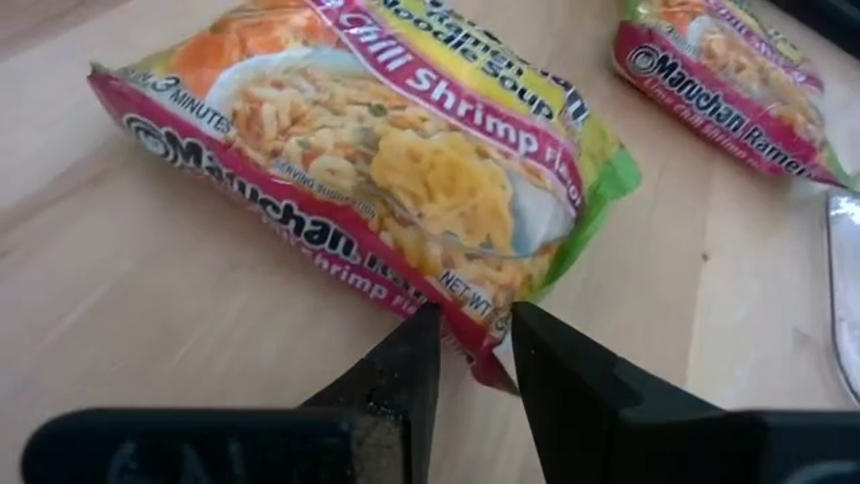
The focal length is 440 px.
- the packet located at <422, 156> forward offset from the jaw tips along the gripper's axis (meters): 0.011
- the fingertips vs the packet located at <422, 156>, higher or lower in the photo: lower
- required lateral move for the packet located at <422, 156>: left
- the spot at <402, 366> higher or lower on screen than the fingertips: lower
